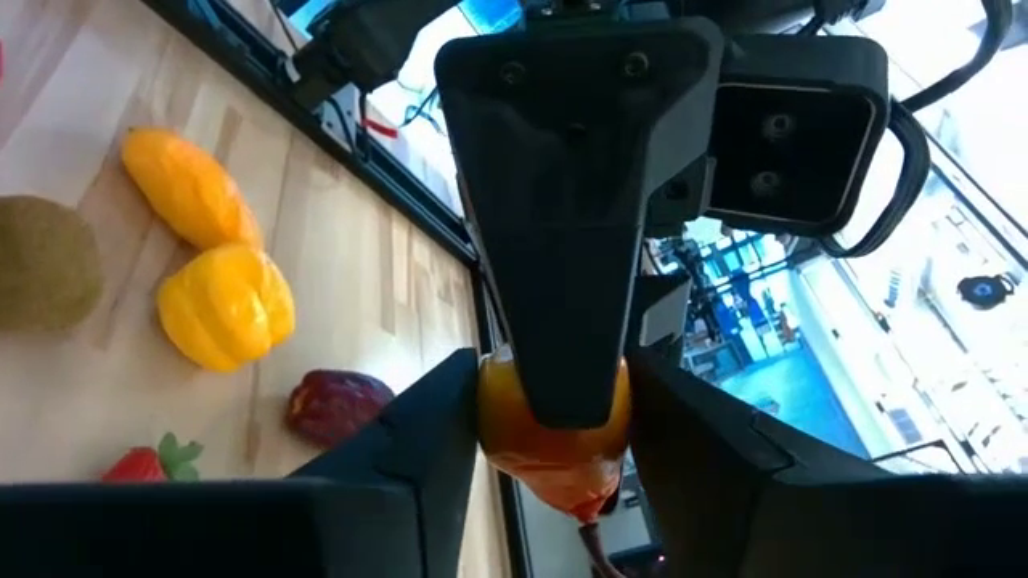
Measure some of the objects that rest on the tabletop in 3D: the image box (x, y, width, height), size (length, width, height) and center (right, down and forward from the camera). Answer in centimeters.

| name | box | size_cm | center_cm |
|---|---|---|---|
| yellow bell pepper | [157, 244, 139, 128] | [7.4, 5.2, 6.5] | [-19.9, 1.7, 35.0] |

